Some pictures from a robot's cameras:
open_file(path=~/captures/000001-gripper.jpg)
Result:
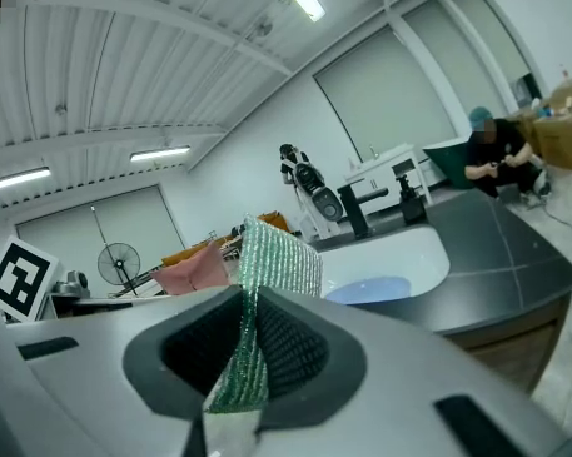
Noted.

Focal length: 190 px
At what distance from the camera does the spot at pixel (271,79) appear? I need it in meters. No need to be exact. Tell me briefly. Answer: The depth is 2.7 m.
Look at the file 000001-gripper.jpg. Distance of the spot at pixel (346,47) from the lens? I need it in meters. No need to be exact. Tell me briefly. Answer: 2.2 m.
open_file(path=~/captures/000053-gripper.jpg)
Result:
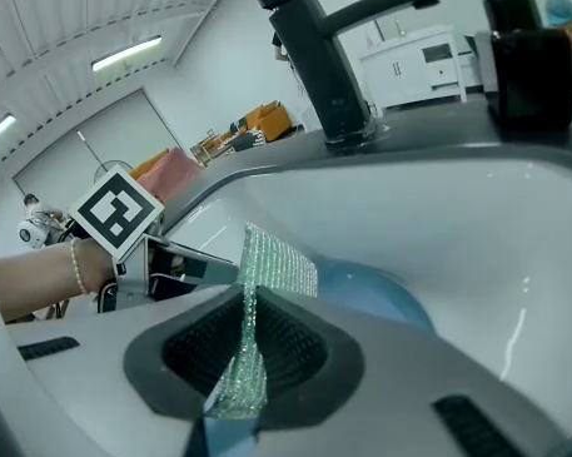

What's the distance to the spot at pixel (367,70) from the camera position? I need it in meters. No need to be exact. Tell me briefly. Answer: The depth is 1.6 m.
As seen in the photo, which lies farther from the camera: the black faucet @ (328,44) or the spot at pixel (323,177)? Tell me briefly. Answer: The spot at pixel (323,177) is further away.
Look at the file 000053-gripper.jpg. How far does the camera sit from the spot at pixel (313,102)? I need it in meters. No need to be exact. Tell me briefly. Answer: The spot at pixel (313,102) sits about 0.2 m away.
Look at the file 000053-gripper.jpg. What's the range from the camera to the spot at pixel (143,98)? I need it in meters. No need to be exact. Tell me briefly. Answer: Roughly 2.8 m from the viewpoint.
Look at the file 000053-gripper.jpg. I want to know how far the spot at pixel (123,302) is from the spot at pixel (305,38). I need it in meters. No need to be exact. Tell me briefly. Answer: They're about 0.3 m apart.
